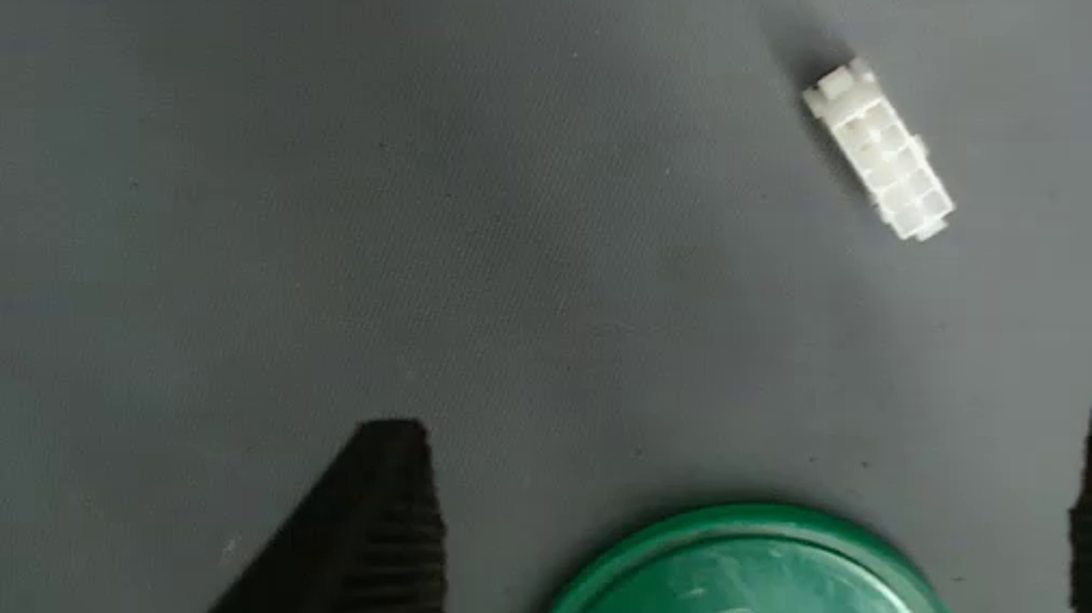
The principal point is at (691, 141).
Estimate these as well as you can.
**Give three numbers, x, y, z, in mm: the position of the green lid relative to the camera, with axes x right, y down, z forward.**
(6, 79, 235)

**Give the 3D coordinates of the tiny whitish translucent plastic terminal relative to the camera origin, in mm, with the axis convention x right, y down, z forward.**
(35, 9, 203)

